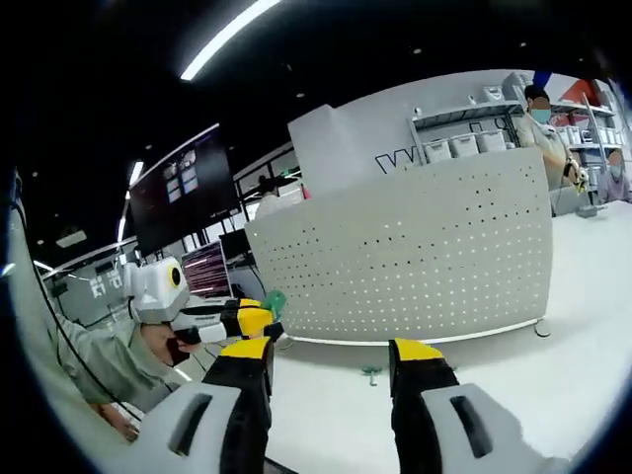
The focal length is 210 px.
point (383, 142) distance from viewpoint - 2545mm
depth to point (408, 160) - 2482mm
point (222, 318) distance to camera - 199mm
